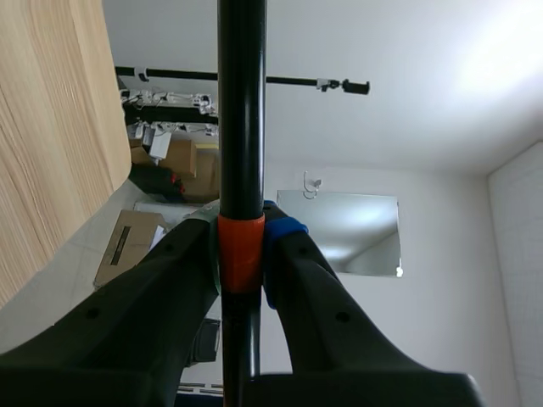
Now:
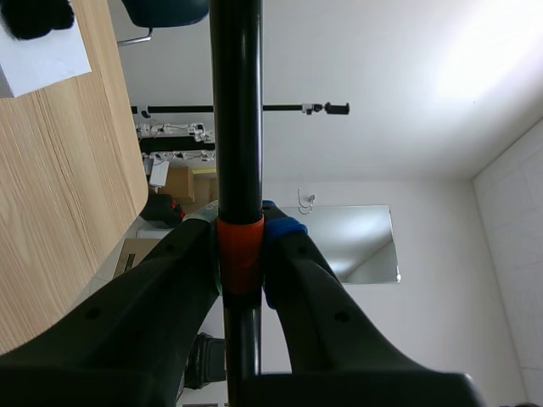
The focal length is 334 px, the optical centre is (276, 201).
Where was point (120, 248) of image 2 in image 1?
[114, 220]
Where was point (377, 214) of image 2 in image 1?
[384, 205]
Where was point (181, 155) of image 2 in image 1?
[184, 127]
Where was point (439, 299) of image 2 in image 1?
[440, 297]
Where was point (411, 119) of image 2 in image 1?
[431, 107]
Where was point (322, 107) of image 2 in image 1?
[340, 84]
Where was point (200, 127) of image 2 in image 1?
[206, 99]
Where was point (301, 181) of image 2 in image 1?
[308, 164]
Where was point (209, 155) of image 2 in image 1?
[214, 130]
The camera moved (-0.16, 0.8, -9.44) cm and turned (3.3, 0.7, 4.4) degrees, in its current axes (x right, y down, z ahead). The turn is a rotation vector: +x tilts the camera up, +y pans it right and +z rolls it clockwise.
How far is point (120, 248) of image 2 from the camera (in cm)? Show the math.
Match in image 1: (114, 220)
Lens distortion: small
Without the rotation = (114, 220) rotated by (-3.3, -0.7, -4.4) degrees = (111, 252)
Parallax in x = 111 - 120 = -9 px, too small to triangulate
Depth by eye ~ 205.9 cm
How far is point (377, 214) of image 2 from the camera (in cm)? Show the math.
Match in image 1: (384, 205)
Lens distortion: small
Without the rotation = (384, 205) rotated by (-3.3, -0.7, -4.4) degrees = (380, 216)
Parallax in x = 380 - 377 = 3 px, too small to triangulate
Depth by eye ~ 261.6 cm
